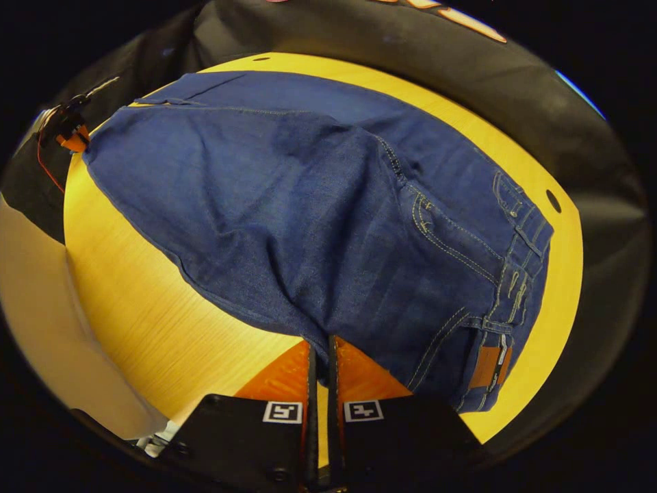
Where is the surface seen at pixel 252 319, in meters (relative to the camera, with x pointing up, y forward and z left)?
(-0.055, 0.133, 0.050)

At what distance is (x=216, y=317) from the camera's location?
0.142 m

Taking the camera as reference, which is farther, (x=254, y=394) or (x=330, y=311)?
(x=330, y=311)

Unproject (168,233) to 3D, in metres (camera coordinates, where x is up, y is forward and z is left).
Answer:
(0.014, 0.151, 0.136)

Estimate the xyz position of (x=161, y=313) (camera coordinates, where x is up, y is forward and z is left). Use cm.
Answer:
(-6.5, 14.0, 14.4)

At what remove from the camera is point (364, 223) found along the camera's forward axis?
15.6cm

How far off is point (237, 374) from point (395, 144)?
272 millimetres

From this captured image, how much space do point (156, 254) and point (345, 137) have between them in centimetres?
21.4

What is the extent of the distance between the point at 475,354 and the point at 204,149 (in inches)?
12.52

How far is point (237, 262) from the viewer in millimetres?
142

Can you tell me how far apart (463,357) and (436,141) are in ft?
0.802

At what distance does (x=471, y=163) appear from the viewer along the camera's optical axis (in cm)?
19.4

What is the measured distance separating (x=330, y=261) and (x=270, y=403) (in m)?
0.103

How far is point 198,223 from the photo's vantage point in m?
0.153

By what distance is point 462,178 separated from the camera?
0.180m

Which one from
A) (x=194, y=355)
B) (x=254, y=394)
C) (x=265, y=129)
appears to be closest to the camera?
(x=254, y=394)

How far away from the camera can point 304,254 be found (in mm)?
143

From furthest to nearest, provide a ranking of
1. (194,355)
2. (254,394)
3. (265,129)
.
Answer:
(265,129) > (194,355) > (254,394)

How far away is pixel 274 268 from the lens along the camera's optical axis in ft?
0.468

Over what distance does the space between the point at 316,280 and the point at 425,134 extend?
8.69 inches

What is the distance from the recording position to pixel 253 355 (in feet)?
0.444

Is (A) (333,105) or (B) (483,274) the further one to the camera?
(A) (333,105)

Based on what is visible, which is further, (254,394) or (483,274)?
(483,274)
